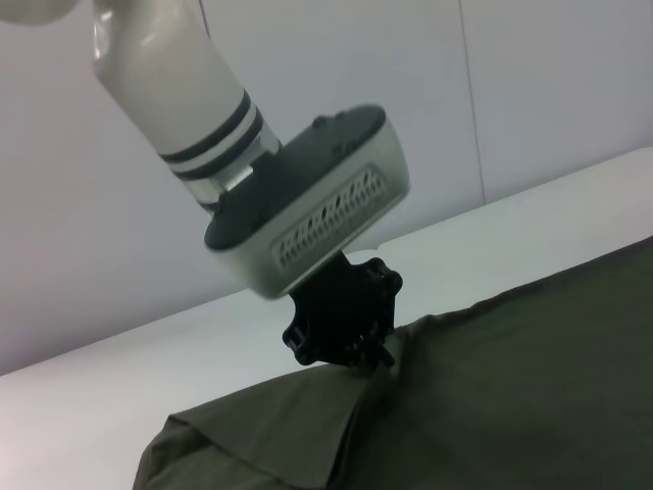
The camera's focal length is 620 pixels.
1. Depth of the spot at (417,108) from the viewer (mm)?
940 millimeters
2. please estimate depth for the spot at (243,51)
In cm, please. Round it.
82 centimeters
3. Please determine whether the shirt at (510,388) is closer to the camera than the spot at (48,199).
yes
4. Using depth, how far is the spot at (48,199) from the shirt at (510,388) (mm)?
588 millimeters
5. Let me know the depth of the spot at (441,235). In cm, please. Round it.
91 centimeters
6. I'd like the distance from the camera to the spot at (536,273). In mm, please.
704 millimeters
